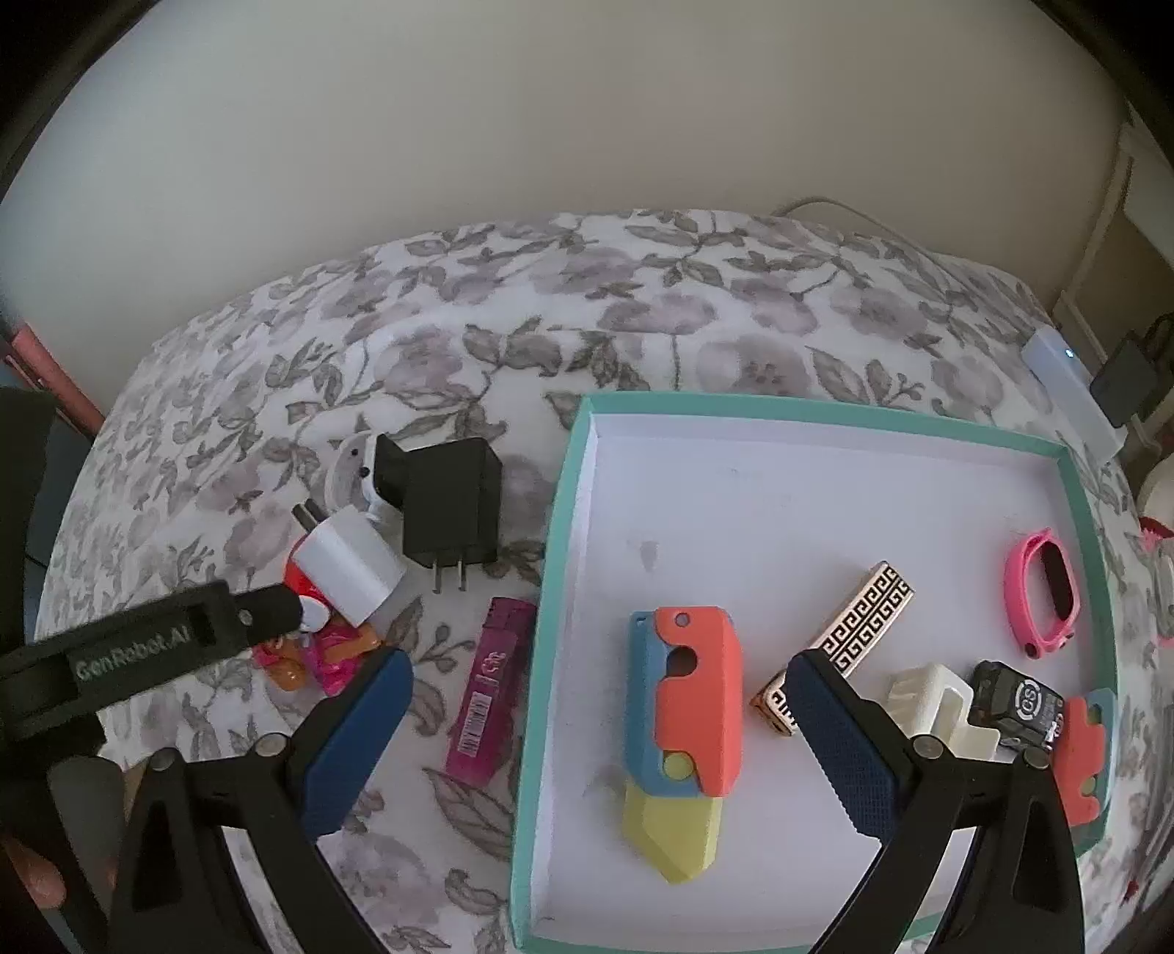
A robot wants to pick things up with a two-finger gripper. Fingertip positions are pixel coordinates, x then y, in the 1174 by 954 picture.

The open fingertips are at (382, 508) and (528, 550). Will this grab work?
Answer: No

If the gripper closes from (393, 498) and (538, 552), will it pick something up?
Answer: No

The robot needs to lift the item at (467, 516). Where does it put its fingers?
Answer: [[415, 595], [510, 453]]

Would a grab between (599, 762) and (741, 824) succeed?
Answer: Yes

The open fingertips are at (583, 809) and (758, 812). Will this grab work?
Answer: Yes

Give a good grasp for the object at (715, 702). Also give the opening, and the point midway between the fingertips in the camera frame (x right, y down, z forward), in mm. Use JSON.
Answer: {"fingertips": [[597, 751], [765, 746]], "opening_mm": 64, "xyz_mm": [33, 88, 152]}

